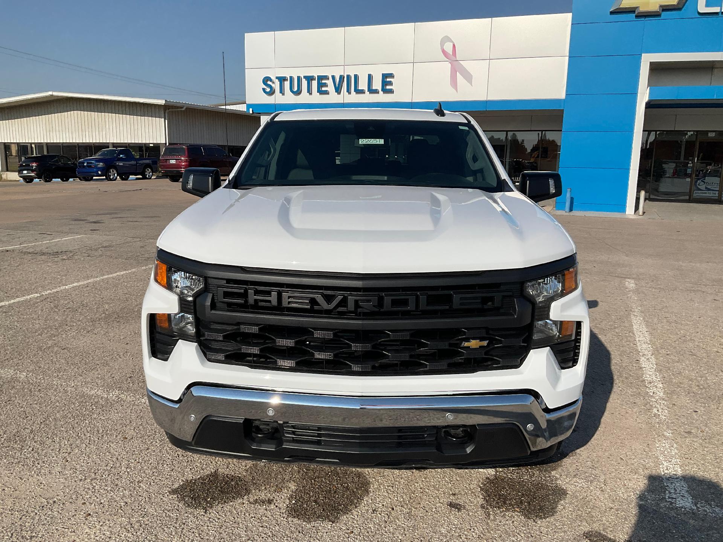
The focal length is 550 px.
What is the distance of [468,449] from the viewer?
2162 millimetres

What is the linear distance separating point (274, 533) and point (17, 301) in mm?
4826

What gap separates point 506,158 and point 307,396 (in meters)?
22.1

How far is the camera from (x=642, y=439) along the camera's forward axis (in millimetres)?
3154

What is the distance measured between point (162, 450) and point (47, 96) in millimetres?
43512

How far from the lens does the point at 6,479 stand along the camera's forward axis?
8.85 feet

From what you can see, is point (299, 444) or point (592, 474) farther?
point (592, 474)

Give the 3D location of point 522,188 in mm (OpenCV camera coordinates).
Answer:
(1059, -547, 3623)

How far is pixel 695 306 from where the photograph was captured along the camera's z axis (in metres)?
6.09

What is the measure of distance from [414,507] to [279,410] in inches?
35.0

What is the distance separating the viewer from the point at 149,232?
10953mm

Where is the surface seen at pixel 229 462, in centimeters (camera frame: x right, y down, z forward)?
(-68, 99, 285)

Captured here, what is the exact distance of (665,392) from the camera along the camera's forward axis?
12.5ft

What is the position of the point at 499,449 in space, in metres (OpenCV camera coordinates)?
(0.55, 0.70, 2.17)

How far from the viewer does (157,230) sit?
37.3 ft

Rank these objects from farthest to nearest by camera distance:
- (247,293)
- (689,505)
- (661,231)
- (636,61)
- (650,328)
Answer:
(636,61) → (661,231) → (650,328) → (689,505) → (247,293)

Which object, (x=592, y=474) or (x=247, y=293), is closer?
(x=247, y=293)

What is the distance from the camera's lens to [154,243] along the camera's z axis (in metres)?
9.57

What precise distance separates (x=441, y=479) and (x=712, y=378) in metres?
2.59

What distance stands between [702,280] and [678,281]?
348 mm

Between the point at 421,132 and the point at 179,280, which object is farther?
the point at 421,132

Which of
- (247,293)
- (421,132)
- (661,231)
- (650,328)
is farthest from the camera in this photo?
(661,231)

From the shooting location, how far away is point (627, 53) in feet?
52.6
